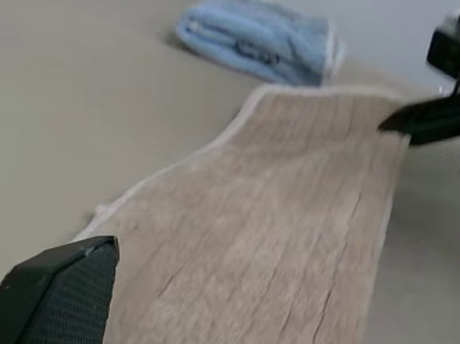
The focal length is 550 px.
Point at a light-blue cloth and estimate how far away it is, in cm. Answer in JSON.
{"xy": [261, 38], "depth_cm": 46.6}
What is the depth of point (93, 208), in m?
0.24
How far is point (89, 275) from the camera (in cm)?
8.9
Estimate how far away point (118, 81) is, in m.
0.37
